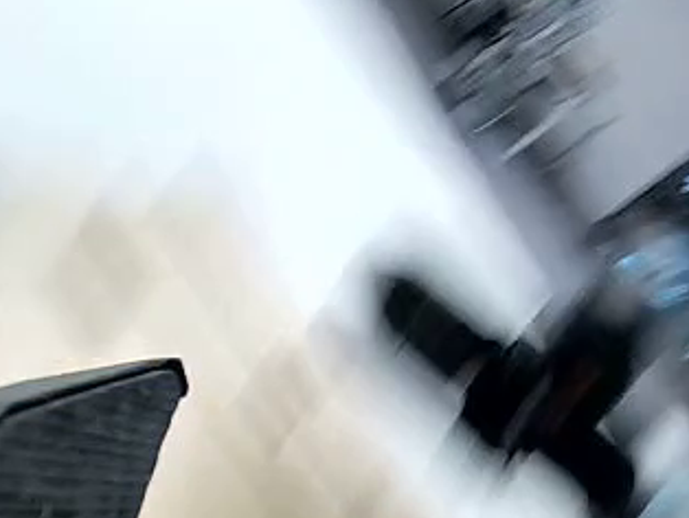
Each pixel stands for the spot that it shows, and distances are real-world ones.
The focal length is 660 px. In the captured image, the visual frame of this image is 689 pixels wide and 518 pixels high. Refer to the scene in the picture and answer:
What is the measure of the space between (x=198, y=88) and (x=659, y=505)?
414 mm

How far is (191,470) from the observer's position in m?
0.264

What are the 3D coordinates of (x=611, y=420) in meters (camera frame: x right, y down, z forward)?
(0.106, 0.064, 0.247)

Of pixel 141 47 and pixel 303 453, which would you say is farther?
pixel 141 47

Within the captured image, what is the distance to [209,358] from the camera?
303 mm

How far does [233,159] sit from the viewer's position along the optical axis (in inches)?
19.11

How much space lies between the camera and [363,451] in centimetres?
36.4

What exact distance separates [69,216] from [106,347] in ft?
0.209

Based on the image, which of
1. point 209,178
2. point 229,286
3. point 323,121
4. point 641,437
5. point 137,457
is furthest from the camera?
point 323,121

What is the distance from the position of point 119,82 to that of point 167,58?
70mm

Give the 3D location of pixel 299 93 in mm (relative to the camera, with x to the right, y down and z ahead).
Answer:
(-37, -150, 654)

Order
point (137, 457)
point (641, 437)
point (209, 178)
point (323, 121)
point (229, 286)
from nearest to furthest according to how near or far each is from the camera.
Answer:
point (137, 457) → point (641, 437) → point (229, 286) → point (209, 178) → point (323, 121)

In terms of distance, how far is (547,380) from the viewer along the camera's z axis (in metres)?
0.248

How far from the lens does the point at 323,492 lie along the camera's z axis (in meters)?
0.313

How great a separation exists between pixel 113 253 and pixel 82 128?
11.6cm

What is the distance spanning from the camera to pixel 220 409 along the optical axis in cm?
29.2

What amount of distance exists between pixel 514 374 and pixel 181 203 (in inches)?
9.13

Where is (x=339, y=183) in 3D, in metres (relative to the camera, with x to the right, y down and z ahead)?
(-0.003, -0.064, 0.591)

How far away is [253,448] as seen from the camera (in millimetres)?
295

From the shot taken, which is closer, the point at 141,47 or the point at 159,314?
the point at 159,314

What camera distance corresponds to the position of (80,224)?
30.1 cm

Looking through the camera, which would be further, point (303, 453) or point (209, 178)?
point (209, 178)

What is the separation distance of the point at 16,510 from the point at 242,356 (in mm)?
256
